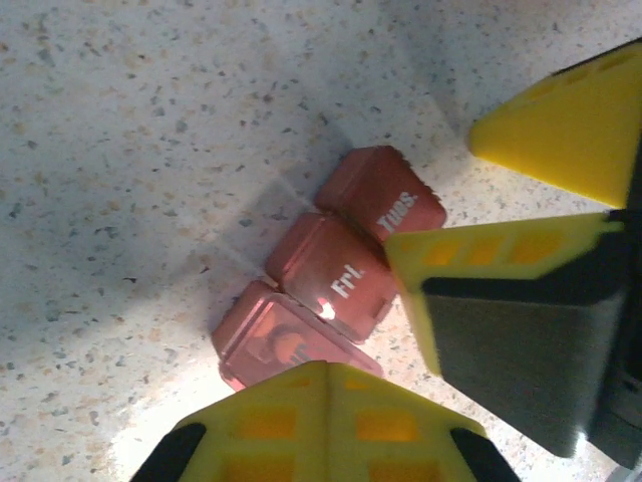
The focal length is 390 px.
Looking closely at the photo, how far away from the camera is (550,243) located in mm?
78

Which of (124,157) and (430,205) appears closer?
(124,157)

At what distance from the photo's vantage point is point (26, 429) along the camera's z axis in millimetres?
109

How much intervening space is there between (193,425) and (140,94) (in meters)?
0.090

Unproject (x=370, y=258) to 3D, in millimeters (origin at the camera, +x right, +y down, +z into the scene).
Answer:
(16, 6, 124)

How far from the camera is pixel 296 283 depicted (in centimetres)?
11.6

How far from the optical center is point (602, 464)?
0.259 meters

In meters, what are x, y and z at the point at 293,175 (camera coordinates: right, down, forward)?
(-0.009, -0.022, 0.134)

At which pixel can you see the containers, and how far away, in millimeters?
(351, 272), 122 millimeters

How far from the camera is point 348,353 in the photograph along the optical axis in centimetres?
12.5

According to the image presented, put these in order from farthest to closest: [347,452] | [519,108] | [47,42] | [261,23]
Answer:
[519,108] → [261,23] → [47,42] → [347,452]

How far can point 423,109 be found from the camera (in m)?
0.155

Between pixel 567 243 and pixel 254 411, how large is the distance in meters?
0.067

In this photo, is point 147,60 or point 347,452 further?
point 147,60

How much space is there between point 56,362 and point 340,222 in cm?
9.1

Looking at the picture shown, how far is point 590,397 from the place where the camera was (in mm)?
79

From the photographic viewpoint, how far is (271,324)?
4.48 inches

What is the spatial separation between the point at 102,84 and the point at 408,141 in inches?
4.15
